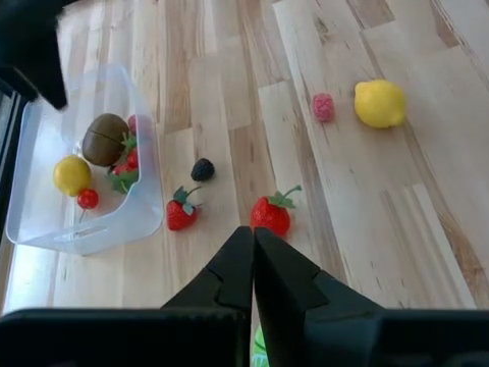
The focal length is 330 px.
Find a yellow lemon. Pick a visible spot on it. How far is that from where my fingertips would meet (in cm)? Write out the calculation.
Where the fingertips would meet: at (258, 244), depth ≈ 11.0 cm
Yellow lemon: at (380, 102), depth ≈ 30.9 cm
Forward = object depth − fingertip depth = 30.9 − 11.0 = 19.9 cm
Right of the fingertips ≈ 13.4 cm
Down from the fingertips ≈ -9.8 cm
Distance = √(forward² + right² + down²) = √(19.9² + 13.4² + (-9.8)²) = 25.9 cm
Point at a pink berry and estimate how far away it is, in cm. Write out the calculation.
Location: (323, 102)
Opposite edges: (323, 93), (323, 121)
Size in pixels = 121 − 93 = 28 px
Real size ≈ 3.0 cm
Depth = focal length × real size ÷ size in pixels = 330 × 3.0 ÷ 28 = 35.4 cm
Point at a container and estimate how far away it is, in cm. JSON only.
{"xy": [47, 223], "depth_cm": 40.2}
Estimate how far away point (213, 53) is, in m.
0.442
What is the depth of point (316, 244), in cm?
29.8
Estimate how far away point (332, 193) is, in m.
0.313
